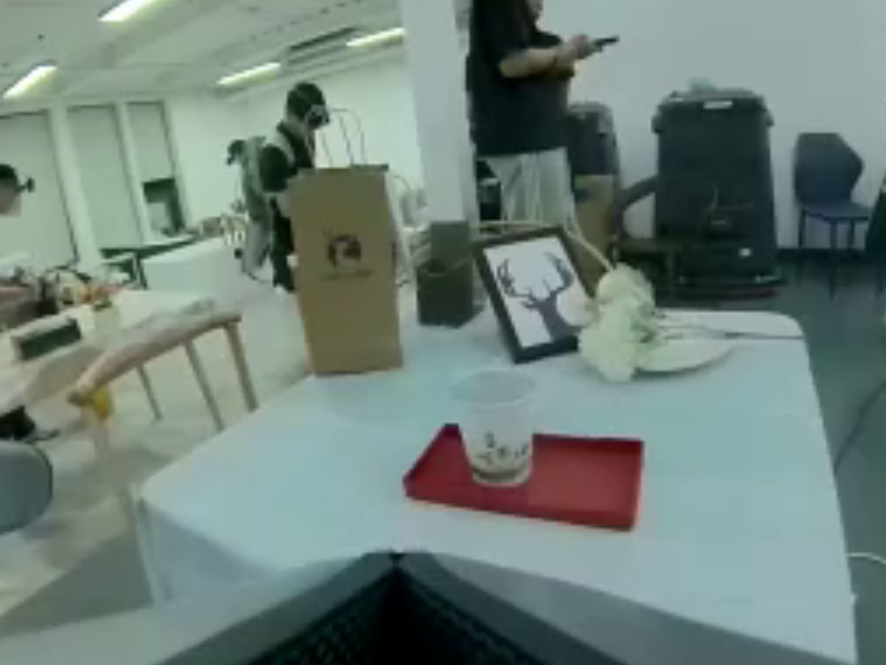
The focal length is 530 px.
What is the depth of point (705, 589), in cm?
29.5
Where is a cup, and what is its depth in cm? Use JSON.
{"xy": [499, 467], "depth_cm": 42.8}
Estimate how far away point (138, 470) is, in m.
2.220
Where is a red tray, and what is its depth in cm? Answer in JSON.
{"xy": [583, 481], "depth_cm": 42.9}
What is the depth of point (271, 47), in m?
4.870
